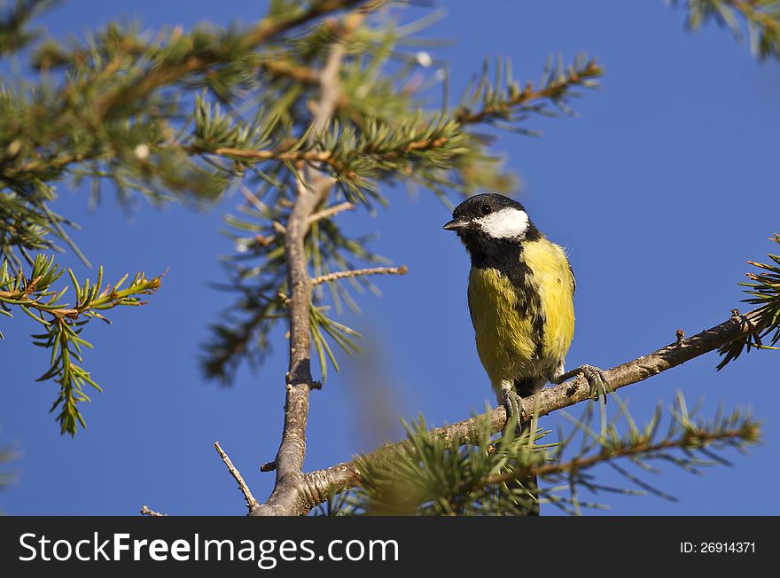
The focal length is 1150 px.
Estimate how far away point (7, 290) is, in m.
0.313
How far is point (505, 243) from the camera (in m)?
0.483
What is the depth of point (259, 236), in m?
0.457
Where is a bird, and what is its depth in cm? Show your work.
Position in the image: (518, 300)
Opposite edges: (487, 194), (543, 386)
Apparent size = √((543 - 487)² + (386 - 194)²) = 200 px
Physical size ≈ 8.2 cm
Distance = focal length × physical size / apparent size = 1150 × 8.2 / 200 = 47.1 cm
